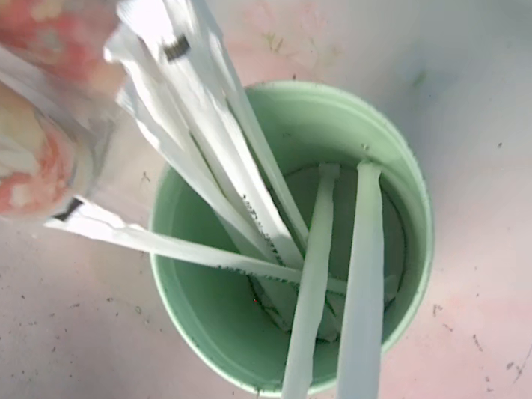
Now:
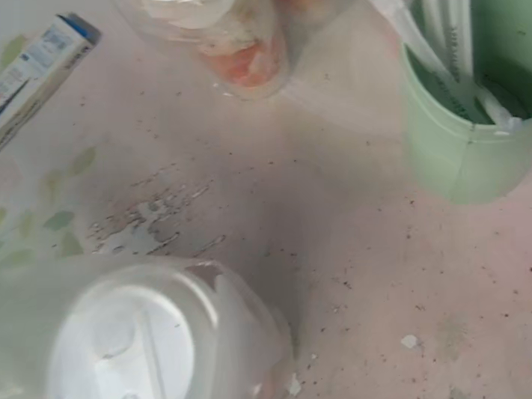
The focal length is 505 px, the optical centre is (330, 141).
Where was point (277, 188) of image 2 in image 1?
[87, 340]
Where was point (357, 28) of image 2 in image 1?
hidden
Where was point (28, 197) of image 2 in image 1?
out of view
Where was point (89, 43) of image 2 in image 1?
out of view
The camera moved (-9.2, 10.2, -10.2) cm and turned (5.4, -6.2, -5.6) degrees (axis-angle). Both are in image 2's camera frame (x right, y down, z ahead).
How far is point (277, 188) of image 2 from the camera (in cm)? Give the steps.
Same point in image 1: (87, 340)
Lens distortion: small, but non-square pixels can throw off triangulation
Depth by eye ≈ 44.0 cm
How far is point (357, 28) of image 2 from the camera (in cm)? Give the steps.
Same point in image 1: hidden, so can't triangulate
Depth by eye ≈ 48.2 cm
